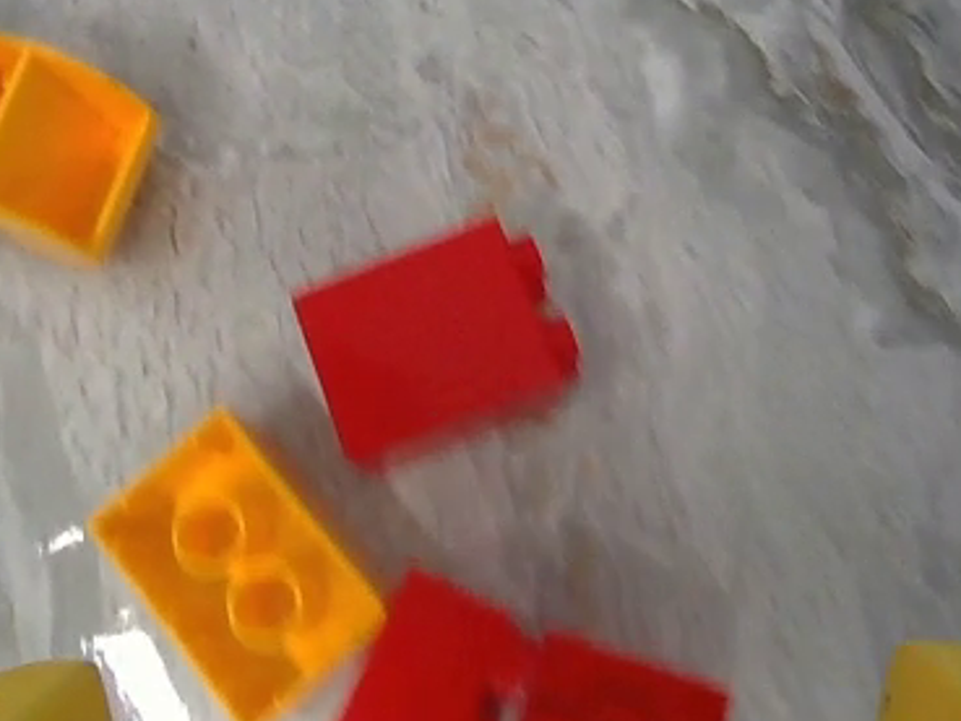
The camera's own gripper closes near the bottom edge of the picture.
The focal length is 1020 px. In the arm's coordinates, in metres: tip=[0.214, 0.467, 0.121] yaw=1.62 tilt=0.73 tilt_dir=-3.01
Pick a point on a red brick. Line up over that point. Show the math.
Red brick: pixel (433, 339)
Going straight down, the gripper lands at: (527, 663)
Offset right in the image ≈ -0.014 m
Offset up in the image ≈ 0.053 m
Image right, in the arm's axes = (cos(yaw), sin(yaw)) = (cos(1.62), sin(1.62)) = (-0.049, 0.999)
Image up, in the arm's axes = (-sin(yaw), cos(yaw)) = (-0.999, -0.049)
Move = offset right × image right + offset up × image up = -0.014 × (-0.049, 0.999) + 0.053 × (-0.999, -0.049) = (-0.052, -0.017) m
New position = tip + move = (0.214, 0.467) + (-0.052, -0.017) = (0.162, 0.450) m
Distance to move = √((-0.052)² + (-0.017)²) = 0.055 m
Lined up before the move (within 0.02 m)? 0.055 ≥ 0.02, so no
